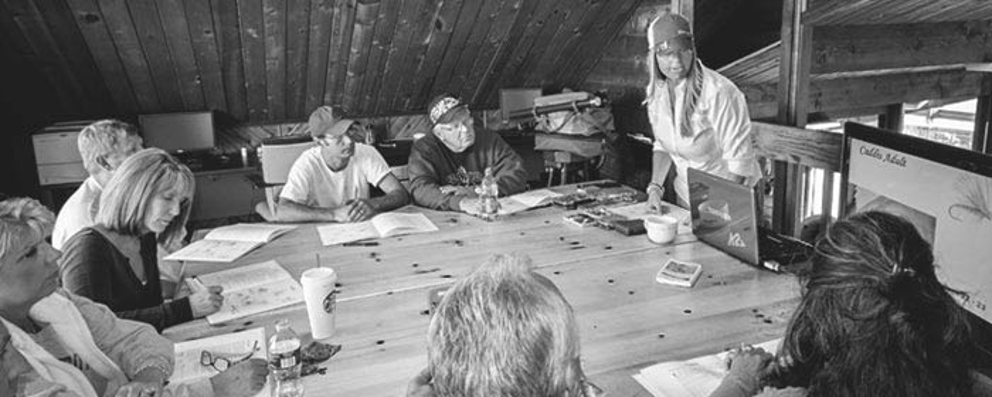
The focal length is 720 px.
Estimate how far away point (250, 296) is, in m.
2.111
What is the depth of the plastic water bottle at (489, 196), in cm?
292.6
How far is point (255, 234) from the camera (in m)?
2.719
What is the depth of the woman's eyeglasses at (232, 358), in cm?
165.7
